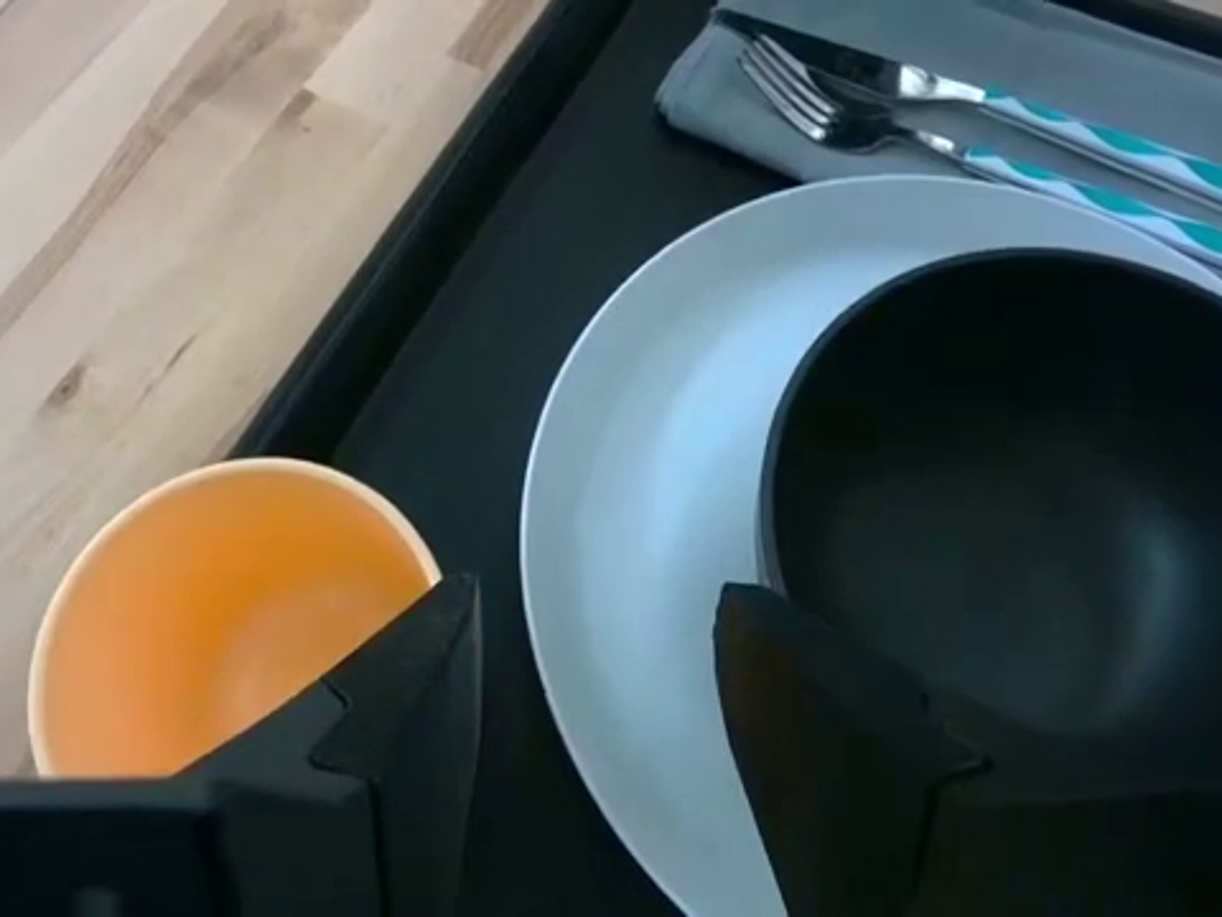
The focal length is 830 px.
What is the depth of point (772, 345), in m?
0.303
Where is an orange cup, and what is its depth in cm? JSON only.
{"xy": [212, 625], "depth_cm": 24.0}
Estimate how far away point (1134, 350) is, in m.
0.236
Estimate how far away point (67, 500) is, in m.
0.292
